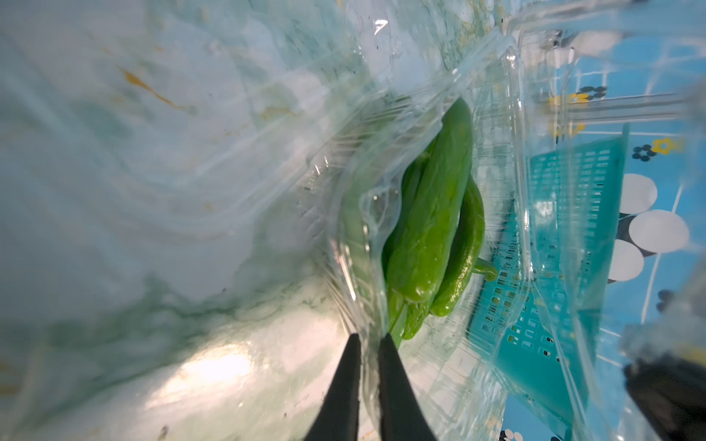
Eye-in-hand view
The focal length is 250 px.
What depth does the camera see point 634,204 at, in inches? 19.4
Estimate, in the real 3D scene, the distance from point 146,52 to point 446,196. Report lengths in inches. 4.7
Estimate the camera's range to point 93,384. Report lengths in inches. 2.7
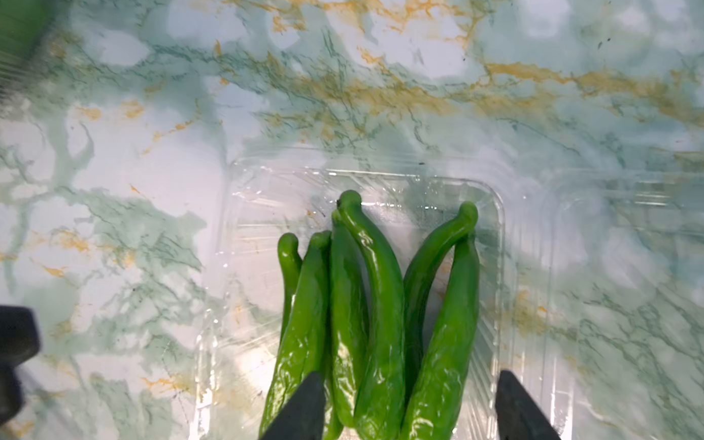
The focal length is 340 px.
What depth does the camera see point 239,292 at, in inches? 8.7
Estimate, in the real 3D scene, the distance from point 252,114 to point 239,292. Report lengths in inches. 4.1
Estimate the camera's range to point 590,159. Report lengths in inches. 6.6
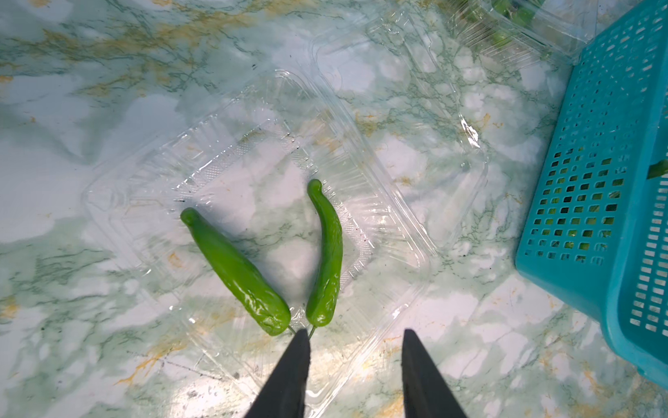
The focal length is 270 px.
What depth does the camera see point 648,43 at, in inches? 8.6
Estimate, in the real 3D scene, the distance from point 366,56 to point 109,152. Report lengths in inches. 7.8
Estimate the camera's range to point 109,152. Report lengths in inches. 7.1
